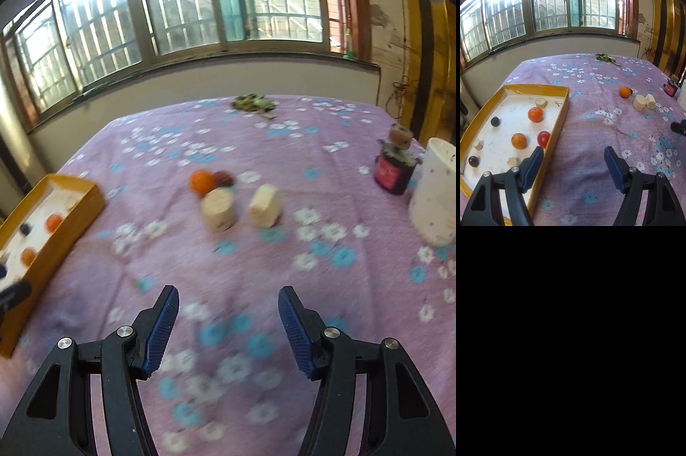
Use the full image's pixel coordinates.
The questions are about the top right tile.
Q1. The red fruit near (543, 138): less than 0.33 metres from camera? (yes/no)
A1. yes

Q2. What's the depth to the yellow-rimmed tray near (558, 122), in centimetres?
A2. ~19.4 centimetres

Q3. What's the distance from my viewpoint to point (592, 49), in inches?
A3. ~43.7 inches

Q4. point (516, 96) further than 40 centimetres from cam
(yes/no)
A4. no

